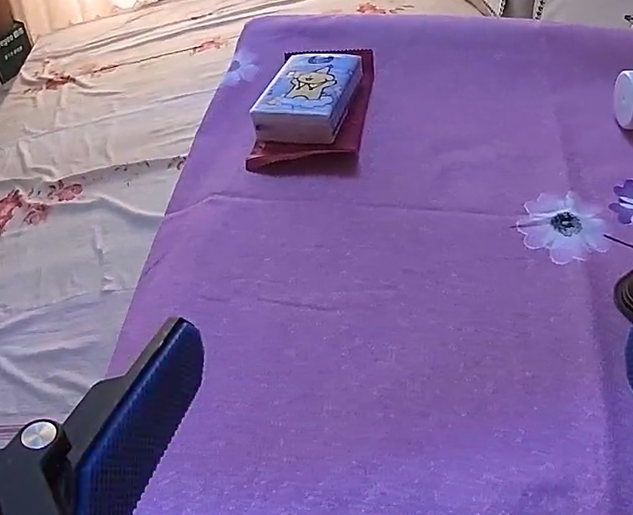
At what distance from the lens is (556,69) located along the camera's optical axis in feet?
1.133

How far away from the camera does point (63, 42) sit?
1.961 meters

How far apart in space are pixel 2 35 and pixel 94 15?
52.4cm

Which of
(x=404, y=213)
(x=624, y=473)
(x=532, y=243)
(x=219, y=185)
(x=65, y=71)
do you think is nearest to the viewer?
(x=624, y=473)

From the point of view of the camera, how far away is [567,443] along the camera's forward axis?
0.181m

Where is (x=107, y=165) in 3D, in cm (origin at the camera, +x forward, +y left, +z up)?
(125.7, 54.2, 21.5)

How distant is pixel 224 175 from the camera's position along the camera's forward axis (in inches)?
12.60

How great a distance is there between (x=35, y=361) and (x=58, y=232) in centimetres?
33.9

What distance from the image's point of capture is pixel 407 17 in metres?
0.397

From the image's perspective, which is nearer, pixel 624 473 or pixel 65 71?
pixel 624 473

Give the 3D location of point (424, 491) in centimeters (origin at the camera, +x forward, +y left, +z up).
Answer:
(18.0, -3.7, -8.9)

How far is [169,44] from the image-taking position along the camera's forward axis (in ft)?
5.694

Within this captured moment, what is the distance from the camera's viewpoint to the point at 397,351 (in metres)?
0.223

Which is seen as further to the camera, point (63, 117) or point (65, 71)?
point (65, 71)

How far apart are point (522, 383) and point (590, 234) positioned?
97 millimetres

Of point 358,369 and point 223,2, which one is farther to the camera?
point 223,2

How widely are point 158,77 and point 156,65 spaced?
0.086 meters

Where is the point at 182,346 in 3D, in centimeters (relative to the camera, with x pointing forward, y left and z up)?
(10.9, 2.9, -1.9)

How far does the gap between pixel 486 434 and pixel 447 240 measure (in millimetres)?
106

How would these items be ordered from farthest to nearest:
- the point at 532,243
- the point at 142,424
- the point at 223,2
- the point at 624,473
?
the point at 223,2 > the point at 532,243 > the point at 624,473 > the point at 142,424

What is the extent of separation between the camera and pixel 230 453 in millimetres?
202

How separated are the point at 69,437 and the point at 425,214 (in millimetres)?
227

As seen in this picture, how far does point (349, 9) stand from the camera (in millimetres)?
1734
